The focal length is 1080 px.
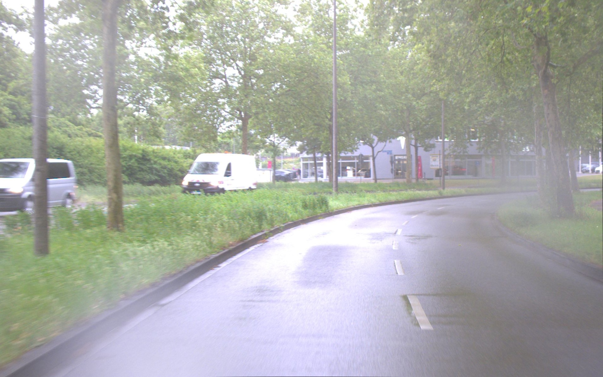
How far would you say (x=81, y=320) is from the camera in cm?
955

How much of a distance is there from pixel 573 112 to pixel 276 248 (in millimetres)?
19375

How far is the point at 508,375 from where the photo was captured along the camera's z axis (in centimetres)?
833

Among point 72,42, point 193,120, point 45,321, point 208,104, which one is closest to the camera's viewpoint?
point 45,321

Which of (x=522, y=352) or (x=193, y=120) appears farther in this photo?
(x=193, y=120)

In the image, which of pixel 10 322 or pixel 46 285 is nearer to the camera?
pixel 10 322

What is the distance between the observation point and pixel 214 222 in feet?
72.6

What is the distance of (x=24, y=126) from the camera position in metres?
61.4

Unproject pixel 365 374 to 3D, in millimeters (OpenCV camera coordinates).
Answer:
(503, 1450, 8269)

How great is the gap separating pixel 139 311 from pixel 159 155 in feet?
211

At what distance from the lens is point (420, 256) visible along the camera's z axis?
20014 mm

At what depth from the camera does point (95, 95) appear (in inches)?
2059

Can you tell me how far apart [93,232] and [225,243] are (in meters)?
2.54

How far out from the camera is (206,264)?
16077 millimetres

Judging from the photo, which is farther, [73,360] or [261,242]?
[261,242]

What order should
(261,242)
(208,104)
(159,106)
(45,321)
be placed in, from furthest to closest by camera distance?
(208,104) > (159,106) > (261,242) > (45,321)

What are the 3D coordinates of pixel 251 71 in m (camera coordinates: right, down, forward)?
(-3.18, -7.39, 70.77)

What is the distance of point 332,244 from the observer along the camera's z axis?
884 inches

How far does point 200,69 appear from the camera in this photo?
54280 millimetres

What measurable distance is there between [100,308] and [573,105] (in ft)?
98.0

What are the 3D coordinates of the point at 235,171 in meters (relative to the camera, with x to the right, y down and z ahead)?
(-3.30, -0.68, 55.04)

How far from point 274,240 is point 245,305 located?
37.4 ft

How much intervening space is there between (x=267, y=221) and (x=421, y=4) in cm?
1181
